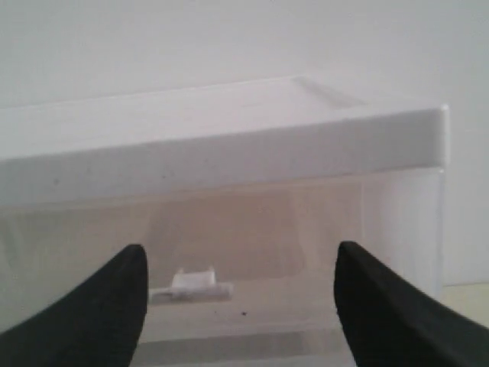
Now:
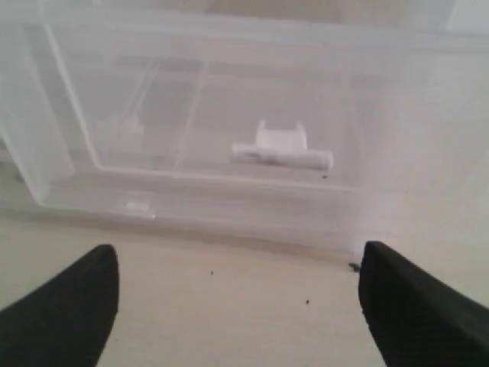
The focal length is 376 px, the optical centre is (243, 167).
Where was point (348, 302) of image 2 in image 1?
out of view
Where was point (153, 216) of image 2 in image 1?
out of view
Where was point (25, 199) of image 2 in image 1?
out of view
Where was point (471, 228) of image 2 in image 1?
out of view
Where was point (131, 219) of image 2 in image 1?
out of view
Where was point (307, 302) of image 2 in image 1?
out of view
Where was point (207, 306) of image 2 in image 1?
out of view
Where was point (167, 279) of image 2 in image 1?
out of view
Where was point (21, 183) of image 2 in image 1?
out of view
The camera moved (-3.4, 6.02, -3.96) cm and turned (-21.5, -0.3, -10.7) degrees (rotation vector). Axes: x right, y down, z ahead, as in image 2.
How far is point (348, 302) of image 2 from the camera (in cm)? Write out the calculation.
In image 1: out of view, so can't triangulate
Estimated depth: about 26.4 cm
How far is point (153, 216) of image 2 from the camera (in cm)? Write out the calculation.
In image 1: out of view, so can't triangulate
Estimated depth: about 28.9 cm
